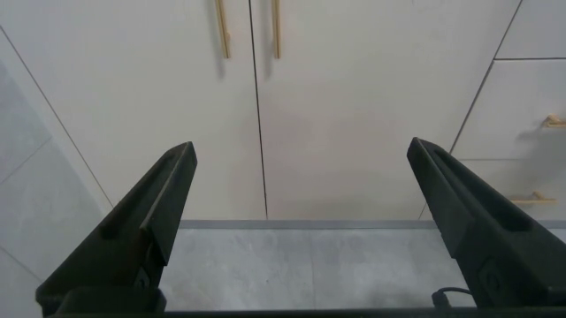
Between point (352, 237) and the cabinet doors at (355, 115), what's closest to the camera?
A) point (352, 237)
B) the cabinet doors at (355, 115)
B

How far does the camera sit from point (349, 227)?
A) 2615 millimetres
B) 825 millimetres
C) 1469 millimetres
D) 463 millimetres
B

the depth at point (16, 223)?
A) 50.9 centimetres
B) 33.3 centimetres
A

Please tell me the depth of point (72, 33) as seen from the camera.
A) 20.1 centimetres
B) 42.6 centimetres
B

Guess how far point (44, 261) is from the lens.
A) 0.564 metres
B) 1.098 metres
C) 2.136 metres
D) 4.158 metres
A

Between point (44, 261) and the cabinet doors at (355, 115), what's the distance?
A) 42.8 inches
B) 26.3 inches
B

